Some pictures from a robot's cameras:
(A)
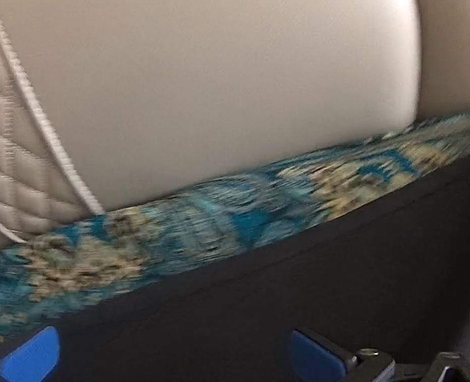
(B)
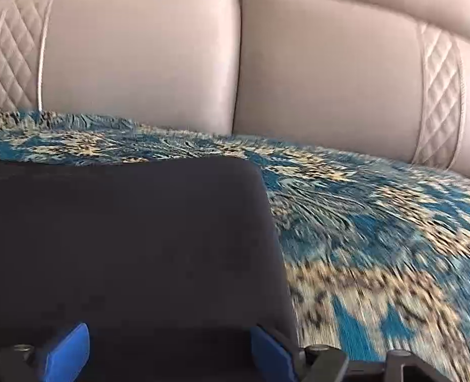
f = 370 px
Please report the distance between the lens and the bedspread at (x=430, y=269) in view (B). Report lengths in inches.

The bedspread at (x=430, y=269) in view (B) sits about 9.2 in away.

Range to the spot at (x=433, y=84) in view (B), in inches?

I'd estimate 21.5 in.

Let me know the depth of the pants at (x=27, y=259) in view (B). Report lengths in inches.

It's about 6.4 in away.

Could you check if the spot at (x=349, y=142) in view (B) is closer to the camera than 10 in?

No.

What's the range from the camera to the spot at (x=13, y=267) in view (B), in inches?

Maybe 6.2 in.

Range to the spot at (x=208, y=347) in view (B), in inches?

Close to 5.4 in.

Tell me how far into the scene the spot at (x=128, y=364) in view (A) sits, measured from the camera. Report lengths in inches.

7.6 in from the camera.

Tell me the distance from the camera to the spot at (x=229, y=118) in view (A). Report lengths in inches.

Maybe 10.1 in.

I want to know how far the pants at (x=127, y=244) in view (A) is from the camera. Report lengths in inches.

About 10.1 in.

